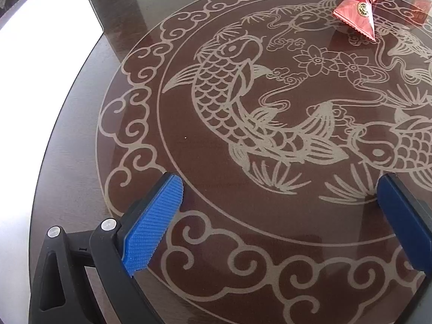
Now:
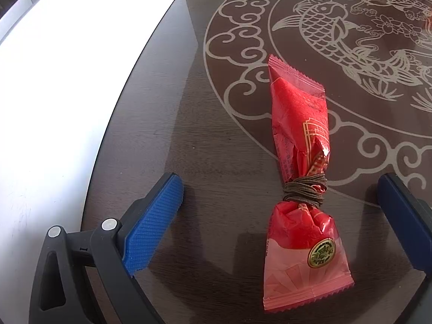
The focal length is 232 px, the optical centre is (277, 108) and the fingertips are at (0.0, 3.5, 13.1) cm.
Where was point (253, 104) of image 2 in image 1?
[128, 198]
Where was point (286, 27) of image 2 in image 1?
[178, 86]
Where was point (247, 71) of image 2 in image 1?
[127, 155]
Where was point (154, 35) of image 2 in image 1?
[67, 98]
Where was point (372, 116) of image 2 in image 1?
[254, 222]
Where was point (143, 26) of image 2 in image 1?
[50, 92]
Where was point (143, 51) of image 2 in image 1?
[58, 119]
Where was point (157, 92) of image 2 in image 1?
[61, 173]
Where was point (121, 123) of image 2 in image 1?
[39, 206]
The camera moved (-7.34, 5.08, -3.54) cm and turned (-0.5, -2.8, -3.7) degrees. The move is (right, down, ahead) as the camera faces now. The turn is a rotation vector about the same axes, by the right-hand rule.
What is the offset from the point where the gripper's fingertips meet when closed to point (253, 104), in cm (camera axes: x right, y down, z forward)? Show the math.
Same point in image 1: (128, 198)
Lens distortion: too large to triangulate
Depth: about 15.1 cm
Right of the camera = (x - centre x) * depth / focal length = (253 - 277) * 15.1 / 232 = -1.6 cm
Down from the camera = (y - centre y) * depth / focal length = (104 - 108) * 15.1 / 232 = -0.3 cm
From the fingertips = (right, down, depth) - fingertips = (-1.6, -0.3, 15.1) - (0.0, 3.5, 13.1) = (-1.6, -3.8, 2.0) cm
Is that point where the fingertips would close? no
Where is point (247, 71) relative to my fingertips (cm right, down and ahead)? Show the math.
Same point in image 1: (127, 155)
Lens distortion: too large to triangulate
Depth: about 16.9 cm
Right of the camera = (x - centre x) * depth / focal length = (247 - 277) * 16.9 / 232 = -2.2 cm
Down from the camera = (y - centre y) * depth / focal length = (71 - 108) * 16.9 / 232 = -2.7 cm
From the fingertips = (right, down, depth) - fingertips = (-2.2, -2.7, 16.9) - (0.0, 3.5, 13.1) = (-2.2, -6.2, 3.8) cm
Is that point where the fingertips would close? no
